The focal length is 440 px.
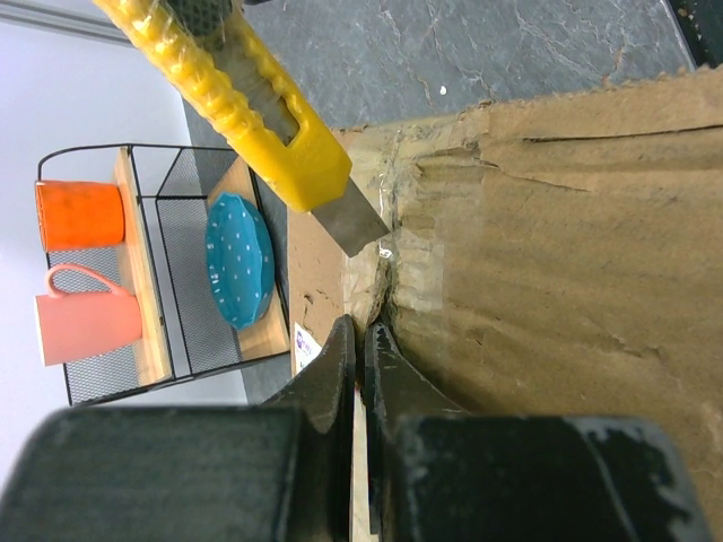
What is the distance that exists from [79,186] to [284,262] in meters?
0.27

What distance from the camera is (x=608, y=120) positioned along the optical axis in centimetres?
7.3

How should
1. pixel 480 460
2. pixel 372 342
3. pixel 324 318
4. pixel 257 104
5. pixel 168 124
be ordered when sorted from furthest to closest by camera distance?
pixel 168 124, pixel 324 318, pixel 372 342, pixel 257 104, pixel 480 460

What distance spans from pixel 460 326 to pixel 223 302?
0.63m

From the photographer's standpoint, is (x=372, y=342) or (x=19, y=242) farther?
(x=19, y=242)

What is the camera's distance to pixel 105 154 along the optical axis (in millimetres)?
761

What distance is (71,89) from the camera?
75.9 centimetres

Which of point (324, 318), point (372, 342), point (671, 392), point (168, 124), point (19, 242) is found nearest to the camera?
point (671, 392)

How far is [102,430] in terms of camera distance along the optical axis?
33 millimetres

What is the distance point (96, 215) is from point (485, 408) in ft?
1.91

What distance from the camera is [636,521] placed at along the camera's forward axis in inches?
1.14

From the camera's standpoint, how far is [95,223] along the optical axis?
1.788 ft

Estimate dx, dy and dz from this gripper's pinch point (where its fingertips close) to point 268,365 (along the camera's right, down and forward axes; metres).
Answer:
(-0.150, 0.121, 0.520)

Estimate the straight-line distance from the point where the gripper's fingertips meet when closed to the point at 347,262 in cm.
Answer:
2.3

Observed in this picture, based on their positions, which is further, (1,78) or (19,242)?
(1,78)

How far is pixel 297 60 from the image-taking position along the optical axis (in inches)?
20.47

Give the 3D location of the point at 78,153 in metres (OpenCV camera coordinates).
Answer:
(-0.487, -0.201, 0.735)

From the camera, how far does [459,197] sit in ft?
0.34

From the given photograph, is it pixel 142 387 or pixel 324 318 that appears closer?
pixel 324 318

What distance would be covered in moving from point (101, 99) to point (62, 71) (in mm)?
70

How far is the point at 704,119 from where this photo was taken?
6.2cm

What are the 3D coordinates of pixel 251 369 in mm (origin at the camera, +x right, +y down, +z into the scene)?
(-191, 159, 722)

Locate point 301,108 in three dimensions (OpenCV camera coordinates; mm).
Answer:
(-15, -36, 98)

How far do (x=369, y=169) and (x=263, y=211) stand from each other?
517 mm

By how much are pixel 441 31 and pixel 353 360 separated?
1.104 ft

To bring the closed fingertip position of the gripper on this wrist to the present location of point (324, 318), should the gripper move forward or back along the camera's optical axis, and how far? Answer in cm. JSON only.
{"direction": "forward", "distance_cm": 2.2}

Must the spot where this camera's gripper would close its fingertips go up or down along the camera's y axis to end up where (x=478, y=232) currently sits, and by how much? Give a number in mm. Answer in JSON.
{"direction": "up", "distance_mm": 28}
